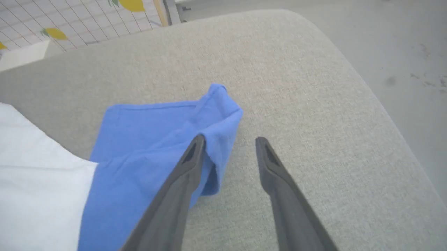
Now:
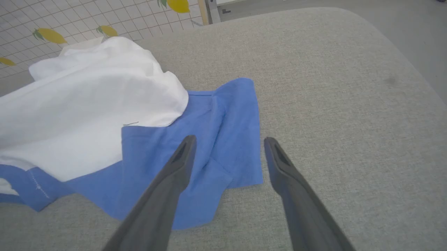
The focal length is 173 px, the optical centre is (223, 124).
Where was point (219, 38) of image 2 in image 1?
[164, 45]
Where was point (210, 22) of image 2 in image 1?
[169, 21]
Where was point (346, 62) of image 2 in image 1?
[288, 67]
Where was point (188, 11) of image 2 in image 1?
[143, 10]
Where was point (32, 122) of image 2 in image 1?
out of view
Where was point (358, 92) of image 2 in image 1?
[297, 97]
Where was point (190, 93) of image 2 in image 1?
moved
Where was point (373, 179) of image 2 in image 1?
[309, 182]
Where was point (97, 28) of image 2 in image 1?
[42, 31]
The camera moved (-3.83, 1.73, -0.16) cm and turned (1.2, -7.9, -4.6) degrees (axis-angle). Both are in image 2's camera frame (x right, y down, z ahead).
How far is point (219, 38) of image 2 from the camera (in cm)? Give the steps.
Match in image 1: (164, 45)
Lens distortion: small
With the camera's turn undone = (164, 45) rotated by (-1.2, 7.9, 4.6) degrees = (196, 49)
Shift in x = 196 − 219 = -23 px
Pixels from centre = 196 − 223 = -27 px
Depth = (focal length × move right − pixels from centre × move ahead) ÷ shift = (173 × (-3.83) − (-27) × (-0.16)) ÷ (-23) = (-662.59 − 4.32) ÷ (-23) = -666.91 ÷ (-23) = 29.0 cm
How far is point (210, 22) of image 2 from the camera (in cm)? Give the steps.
Match in image 1: (169, 21)
Lens distortion: small
With the camera's turn undone = (169, 21) rotated by (-1.2, 7.9, 4.6) degrees = (203, 26)
Shift in x = 203 − 210 = -7 px, too small to triangulate
Depth ≈ 80.1 cm
